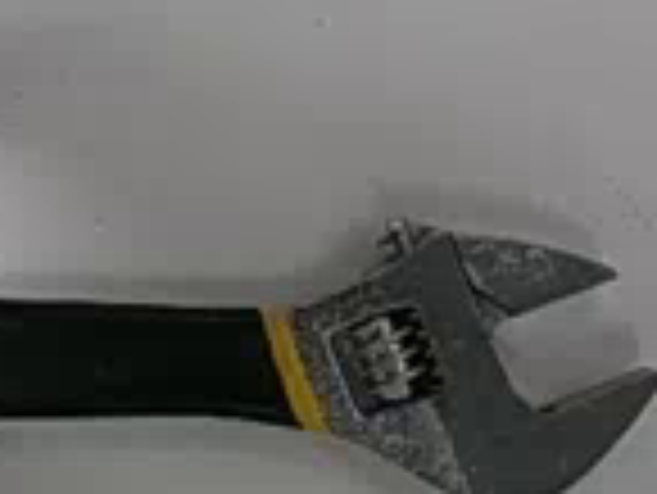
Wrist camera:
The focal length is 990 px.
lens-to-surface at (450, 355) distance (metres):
0.164
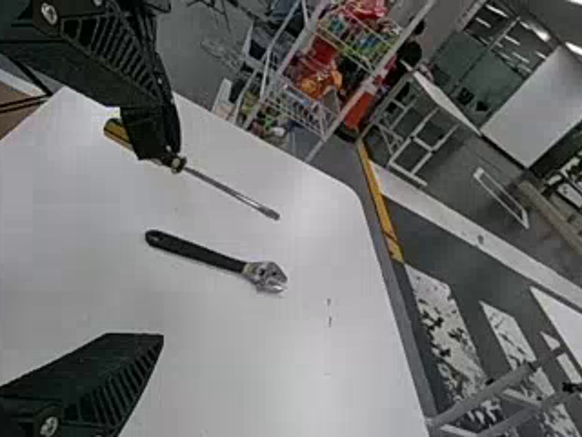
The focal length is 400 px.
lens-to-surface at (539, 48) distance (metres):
6.439
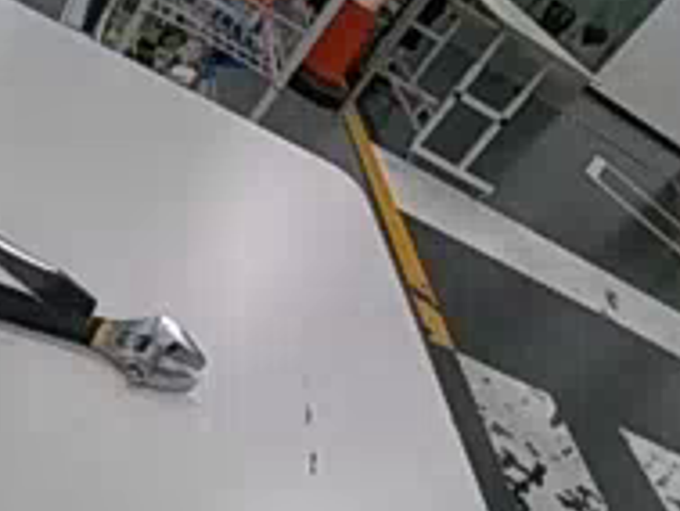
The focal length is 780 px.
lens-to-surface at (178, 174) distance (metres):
0.613
